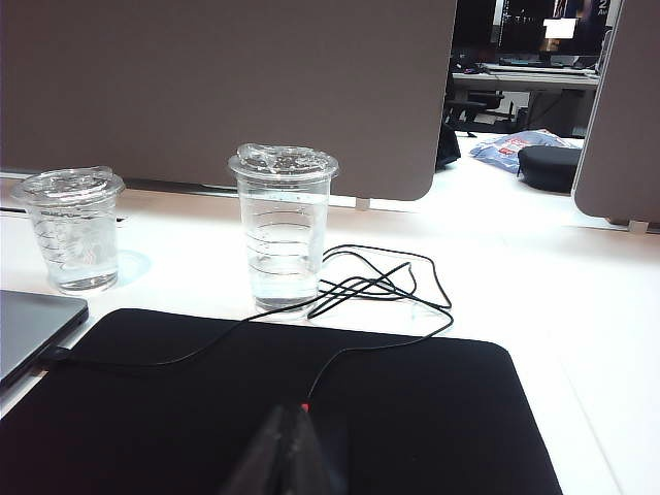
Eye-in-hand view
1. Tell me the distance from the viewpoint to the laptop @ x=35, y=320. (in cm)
Looks like 39.0 cm.
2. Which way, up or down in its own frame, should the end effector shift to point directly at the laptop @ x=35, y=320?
Move down.
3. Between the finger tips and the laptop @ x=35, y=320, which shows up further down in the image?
The finger tips are further down in the image.
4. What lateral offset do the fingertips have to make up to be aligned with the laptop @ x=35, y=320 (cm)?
Roughly 24.5 cm to the left.
